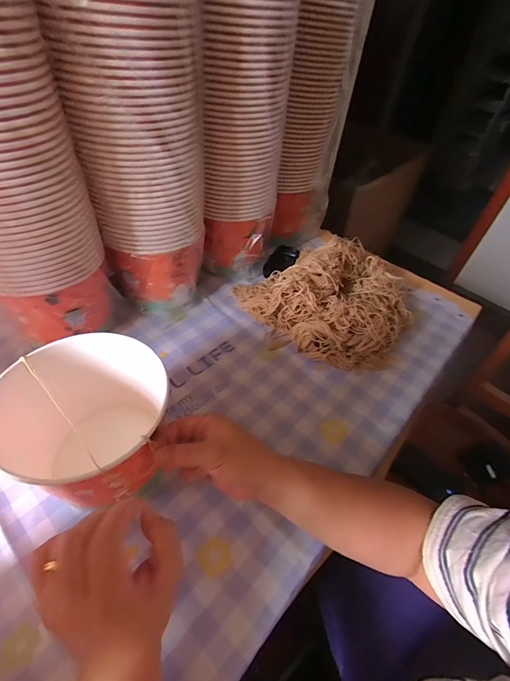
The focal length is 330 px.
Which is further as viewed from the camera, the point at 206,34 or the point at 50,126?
the point at 206,34

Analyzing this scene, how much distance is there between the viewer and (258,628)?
1.030ft

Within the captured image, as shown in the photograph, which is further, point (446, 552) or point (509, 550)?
point (446, 552)

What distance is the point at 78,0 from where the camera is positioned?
11.19 inches

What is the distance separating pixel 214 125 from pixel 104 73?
175 millimetres

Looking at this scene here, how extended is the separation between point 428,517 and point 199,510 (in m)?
0.246

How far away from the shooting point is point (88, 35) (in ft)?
0.990

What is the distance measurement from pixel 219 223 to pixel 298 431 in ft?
1.246

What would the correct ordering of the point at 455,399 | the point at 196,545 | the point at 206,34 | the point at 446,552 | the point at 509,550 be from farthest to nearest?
the point at 455,399 → the point at 206,34 → the point at 196,545 → the point at 446,552 → the point at 509,550

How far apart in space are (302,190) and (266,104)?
0.824ft

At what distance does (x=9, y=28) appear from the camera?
0.866ft

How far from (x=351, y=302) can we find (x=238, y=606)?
43.5cm

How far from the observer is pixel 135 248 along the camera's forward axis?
469 millimetres

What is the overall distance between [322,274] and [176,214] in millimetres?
267

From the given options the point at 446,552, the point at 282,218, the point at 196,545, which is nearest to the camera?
the point at 446,552

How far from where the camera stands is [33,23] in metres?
0.283

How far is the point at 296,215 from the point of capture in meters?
0.729

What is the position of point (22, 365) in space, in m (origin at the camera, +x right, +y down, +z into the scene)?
(-0.234, 0.025, 0.331)

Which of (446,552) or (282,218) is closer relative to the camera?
(446,552)

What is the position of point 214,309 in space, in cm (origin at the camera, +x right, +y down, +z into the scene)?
(-7.5, -5.7, 60.5)

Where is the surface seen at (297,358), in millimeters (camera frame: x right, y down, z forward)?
(69, 30, 538)

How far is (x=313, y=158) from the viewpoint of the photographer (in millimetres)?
649

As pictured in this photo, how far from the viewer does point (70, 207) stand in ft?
1.234
